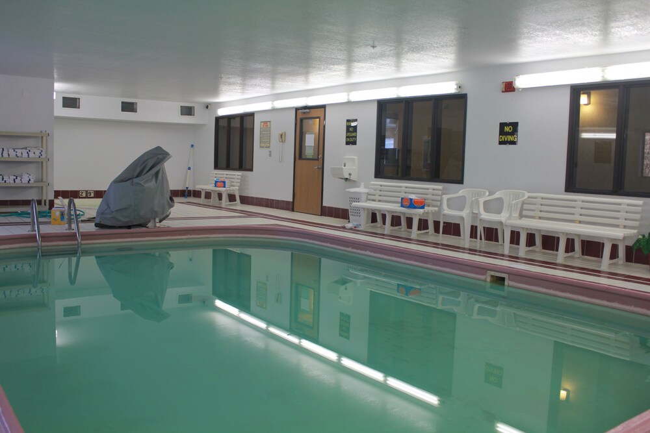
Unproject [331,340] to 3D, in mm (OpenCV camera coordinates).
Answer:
(46, 923, 4230)

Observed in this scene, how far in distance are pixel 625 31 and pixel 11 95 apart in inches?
385

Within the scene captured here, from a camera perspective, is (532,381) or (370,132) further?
(370,132)

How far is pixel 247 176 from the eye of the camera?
43.7ft

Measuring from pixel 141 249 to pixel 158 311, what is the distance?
116 inches

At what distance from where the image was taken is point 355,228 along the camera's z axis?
9234 mm

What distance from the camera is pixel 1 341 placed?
398cm

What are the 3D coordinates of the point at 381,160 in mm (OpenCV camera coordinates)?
(983, -978, 9836)

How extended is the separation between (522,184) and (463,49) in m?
2.05

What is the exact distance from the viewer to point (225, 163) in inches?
559

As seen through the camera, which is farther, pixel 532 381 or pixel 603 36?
pixel 603 36

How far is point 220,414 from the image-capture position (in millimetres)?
2883

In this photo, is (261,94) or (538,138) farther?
(261,94)

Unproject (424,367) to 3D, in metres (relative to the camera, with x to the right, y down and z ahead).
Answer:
(0.65, 1.00, 3.74)

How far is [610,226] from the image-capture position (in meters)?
6.87

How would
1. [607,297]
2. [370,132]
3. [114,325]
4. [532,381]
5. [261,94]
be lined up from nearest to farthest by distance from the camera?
[532,381]
[114,325]
[607,297]
[370,132]
[261,94]

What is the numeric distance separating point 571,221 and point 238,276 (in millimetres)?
4236

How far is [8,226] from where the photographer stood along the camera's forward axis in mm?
8102

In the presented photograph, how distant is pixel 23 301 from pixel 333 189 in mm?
6516

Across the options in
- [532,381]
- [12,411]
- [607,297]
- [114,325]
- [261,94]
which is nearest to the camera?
[12,411]

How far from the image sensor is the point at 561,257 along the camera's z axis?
6594mm

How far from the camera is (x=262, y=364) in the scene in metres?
3.62

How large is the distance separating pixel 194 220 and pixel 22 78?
4211 mm
